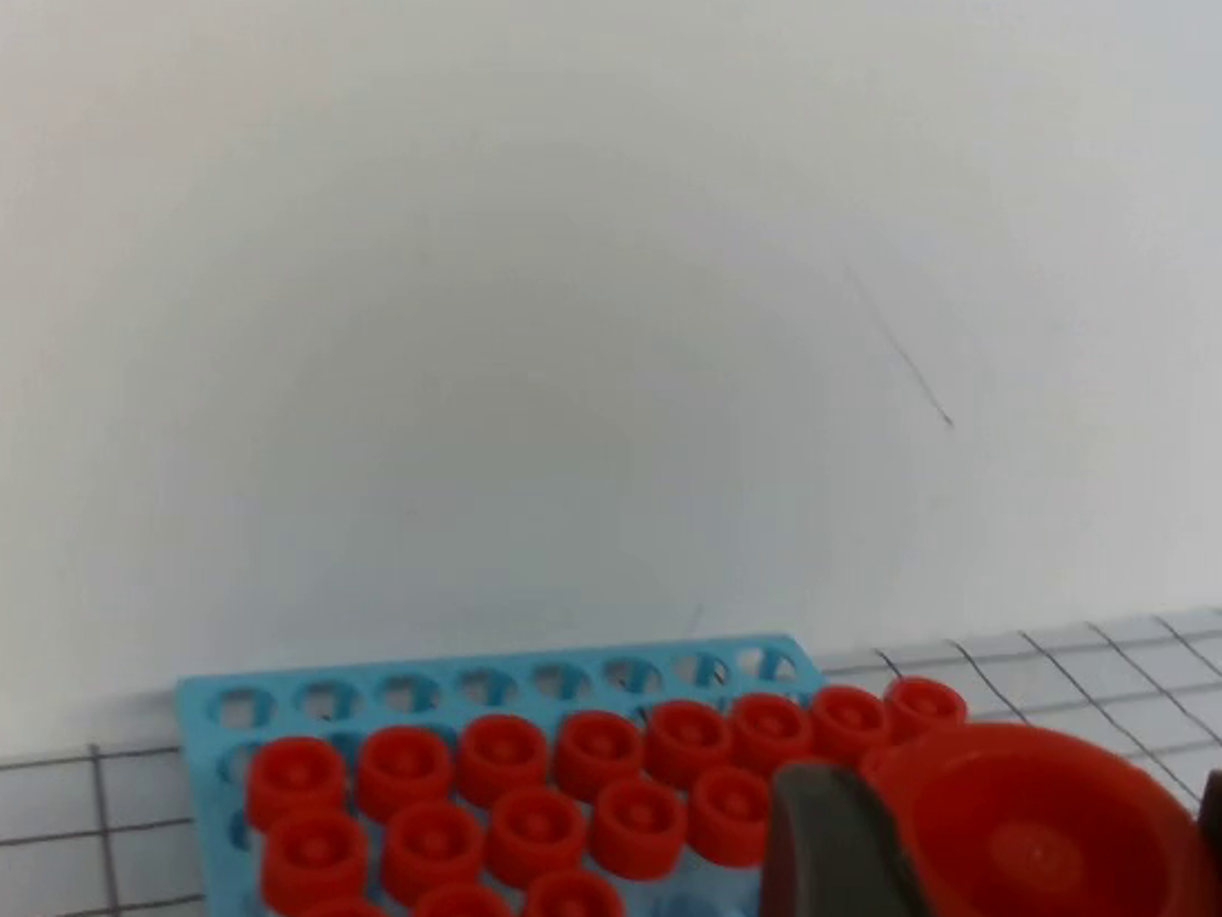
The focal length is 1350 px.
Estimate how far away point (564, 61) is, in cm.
47.6
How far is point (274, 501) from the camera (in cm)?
53.1
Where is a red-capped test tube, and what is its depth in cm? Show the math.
Pixel: (537, 837)
Endpoints: (487, 871), (575, 803)
Span in pixels = sqrt((575 - 487)**2 + (871 - 803)**2) = 111 px
True span ~ 3.2 cm
Depth = focal length * true span / span in pixels = 1350 * 3.2 / 111 = 38.9 cm
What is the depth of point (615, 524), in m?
0.594
